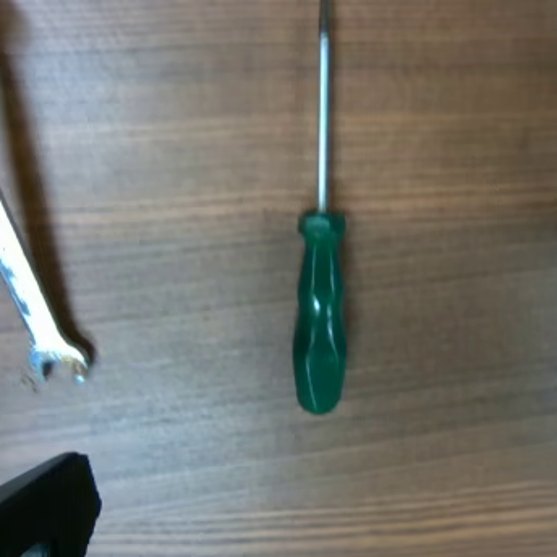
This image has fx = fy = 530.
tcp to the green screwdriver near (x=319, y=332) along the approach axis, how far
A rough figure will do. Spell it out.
Three inches
